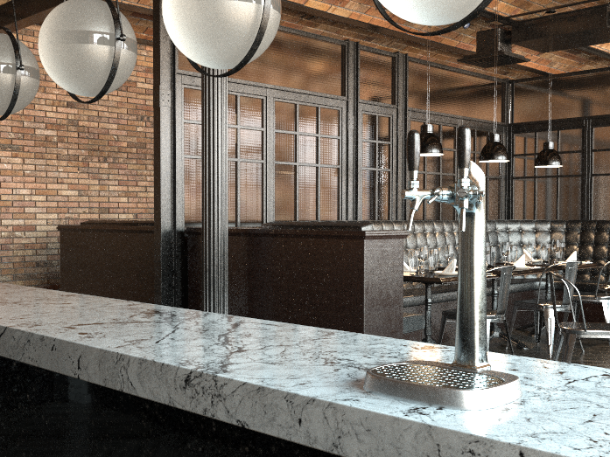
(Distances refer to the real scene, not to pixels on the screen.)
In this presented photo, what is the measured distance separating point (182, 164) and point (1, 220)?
3.38 meters

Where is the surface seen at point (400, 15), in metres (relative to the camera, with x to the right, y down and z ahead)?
(0.21, -0.47, 1.73)

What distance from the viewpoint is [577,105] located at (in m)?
9.87

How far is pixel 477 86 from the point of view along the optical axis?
999cm

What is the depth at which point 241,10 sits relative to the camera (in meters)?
2.08

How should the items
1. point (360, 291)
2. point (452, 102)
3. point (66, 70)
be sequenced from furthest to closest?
1. point (452, 102)
2. point (360, 291)
3. point (66, 70)

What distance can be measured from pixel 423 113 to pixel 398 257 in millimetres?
4037

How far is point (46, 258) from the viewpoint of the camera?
9.31 meters

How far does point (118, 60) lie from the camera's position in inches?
103

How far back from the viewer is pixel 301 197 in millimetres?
7713

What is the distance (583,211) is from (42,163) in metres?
6.67

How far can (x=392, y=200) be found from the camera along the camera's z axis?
8729 millimetres

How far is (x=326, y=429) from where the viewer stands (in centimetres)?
148

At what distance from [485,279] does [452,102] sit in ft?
27.0

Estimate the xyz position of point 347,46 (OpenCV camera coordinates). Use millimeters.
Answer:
(444, -1892, 8130)

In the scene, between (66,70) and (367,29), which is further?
(367,29)

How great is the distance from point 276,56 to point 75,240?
2741mm

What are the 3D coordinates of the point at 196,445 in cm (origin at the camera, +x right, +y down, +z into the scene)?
(-30, 59, 209)

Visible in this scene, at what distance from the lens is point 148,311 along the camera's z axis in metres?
2.85

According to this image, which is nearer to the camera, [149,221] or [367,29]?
[149,221]

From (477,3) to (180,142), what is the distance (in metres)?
5.15

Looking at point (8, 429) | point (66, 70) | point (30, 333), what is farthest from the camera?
point (8, 429)

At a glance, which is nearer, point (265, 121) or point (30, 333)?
point (30, 333)
